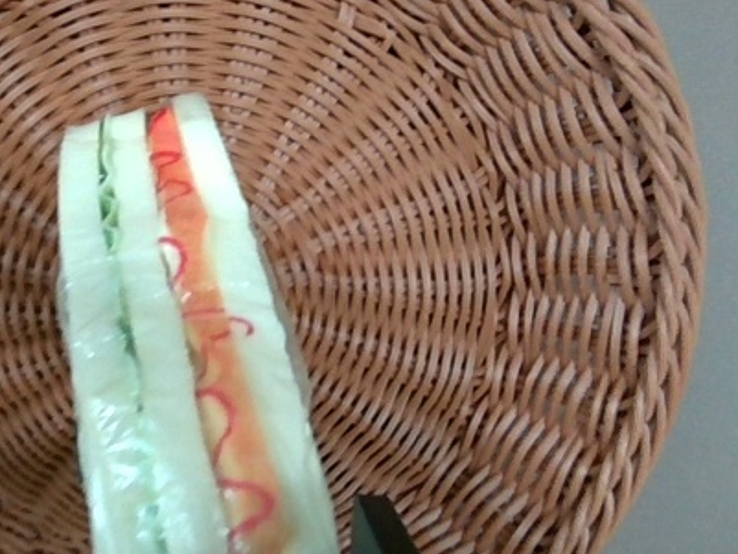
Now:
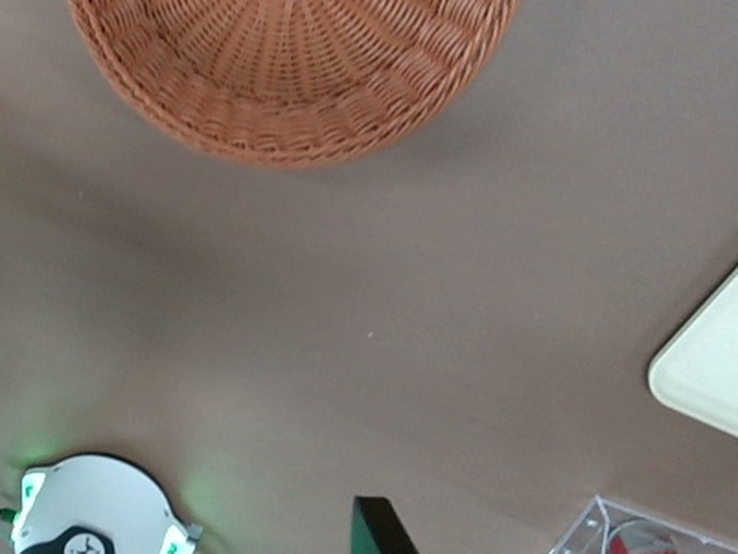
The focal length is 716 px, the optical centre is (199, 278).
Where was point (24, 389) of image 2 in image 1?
out of view
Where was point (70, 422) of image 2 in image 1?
out of view
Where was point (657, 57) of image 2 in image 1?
out of view
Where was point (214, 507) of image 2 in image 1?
out of view
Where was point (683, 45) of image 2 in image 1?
out of view
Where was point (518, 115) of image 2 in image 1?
out of view
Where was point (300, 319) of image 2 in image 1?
out of view
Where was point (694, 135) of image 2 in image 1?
out of view
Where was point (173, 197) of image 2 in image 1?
out of view
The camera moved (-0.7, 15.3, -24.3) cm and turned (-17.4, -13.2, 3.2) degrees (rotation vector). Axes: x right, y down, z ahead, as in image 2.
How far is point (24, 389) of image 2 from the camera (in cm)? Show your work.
In image 1: out of view, so can't triangulate
Depth ≈ 72.8 cm
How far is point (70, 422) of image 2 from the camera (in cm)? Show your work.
In image 1: out of view, so can't triangulate
Depth ≈ 73.6 cm
